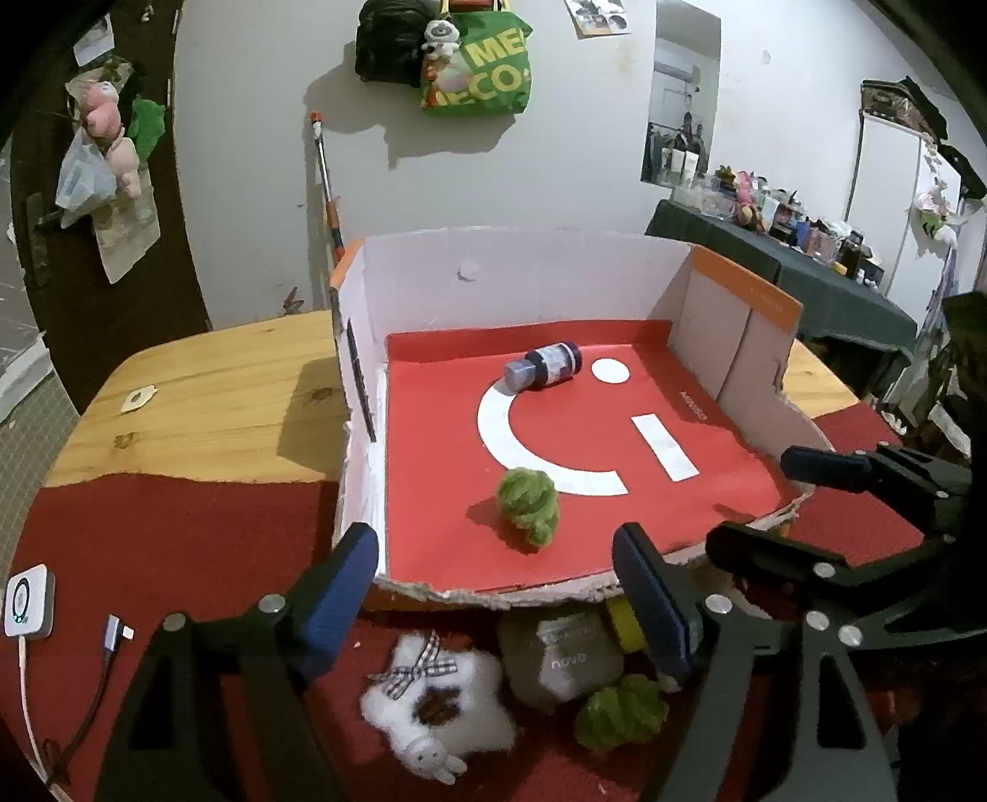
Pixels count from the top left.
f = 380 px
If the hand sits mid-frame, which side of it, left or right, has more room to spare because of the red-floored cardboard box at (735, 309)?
Left.
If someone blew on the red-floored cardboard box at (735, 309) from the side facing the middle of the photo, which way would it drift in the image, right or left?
Right.
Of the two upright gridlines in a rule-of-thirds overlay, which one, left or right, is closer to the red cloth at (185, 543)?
Left.
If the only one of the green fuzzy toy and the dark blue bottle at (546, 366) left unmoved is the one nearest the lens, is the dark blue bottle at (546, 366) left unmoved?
No.
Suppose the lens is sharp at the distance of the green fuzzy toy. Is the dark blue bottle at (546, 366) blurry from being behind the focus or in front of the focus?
Behind the focus.
